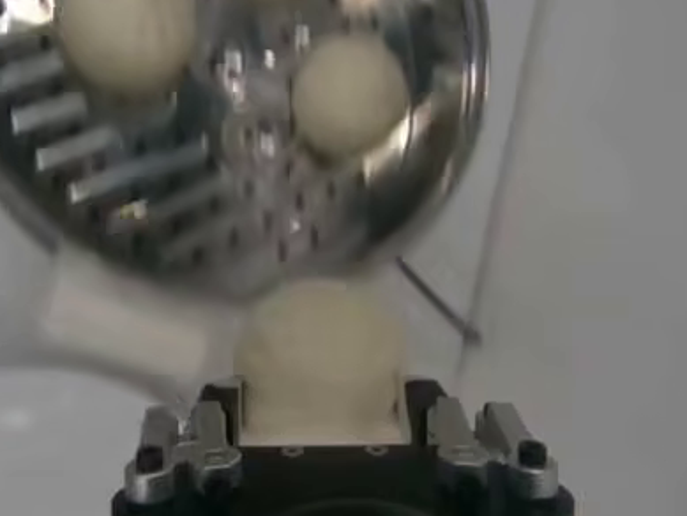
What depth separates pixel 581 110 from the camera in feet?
2.07

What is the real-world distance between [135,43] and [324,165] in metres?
0.14

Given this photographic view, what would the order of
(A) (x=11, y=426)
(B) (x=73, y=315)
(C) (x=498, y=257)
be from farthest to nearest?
1. (C) (x=498, y=257)
2. (A) (x=11, y=426)
3. (B) (x=73, y=315)

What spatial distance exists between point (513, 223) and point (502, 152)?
7.5 centimetres

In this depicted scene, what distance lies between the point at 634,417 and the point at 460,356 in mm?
206

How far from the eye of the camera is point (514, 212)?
2.042 ft

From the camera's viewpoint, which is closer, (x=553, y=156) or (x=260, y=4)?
(x=260, y=4)

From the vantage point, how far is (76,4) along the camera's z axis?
0.28m

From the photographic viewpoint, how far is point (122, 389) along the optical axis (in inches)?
16.53

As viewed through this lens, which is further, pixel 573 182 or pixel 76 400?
pixel 573 182

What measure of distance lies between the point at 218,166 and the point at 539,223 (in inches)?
15.70

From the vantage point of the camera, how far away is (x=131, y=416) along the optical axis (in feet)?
1.39

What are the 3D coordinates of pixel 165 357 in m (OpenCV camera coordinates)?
(-0.089, 0.050, 0.283)

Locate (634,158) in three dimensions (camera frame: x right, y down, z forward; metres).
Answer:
(0.314, -0.108, 0.656)

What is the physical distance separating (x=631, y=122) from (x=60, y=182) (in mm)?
597

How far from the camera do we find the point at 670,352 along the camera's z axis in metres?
0.66

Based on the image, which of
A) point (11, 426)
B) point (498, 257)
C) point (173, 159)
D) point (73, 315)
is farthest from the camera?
point (498, 257)

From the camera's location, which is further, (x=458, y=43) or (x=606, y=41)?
(x=606, y=41)

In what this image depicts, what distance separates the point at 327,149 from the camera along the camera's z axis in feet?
1.19

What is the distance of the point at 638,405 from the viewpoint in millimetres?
634

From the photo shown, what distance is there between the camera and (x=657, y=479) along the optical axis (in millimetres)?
633

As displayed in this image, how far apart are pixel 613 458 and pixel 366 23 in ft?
1.66

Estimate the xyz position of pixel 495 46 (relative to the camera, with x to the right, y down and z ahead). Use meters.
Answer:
(0.160, -0.224, 0.632)
